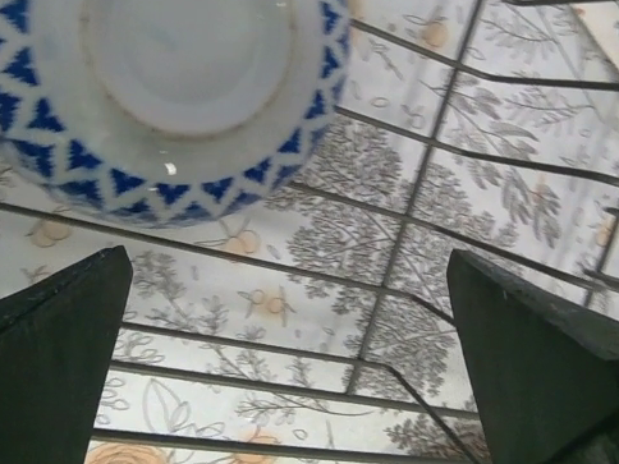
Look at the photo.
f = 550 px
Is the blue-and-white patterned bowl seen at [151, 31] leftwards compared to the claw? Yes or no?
Yes.
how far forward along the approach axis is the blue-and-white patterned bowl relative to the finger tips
0.8 inches.
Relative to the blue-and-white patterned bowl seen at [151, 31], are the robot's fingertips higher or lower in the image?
Lower.
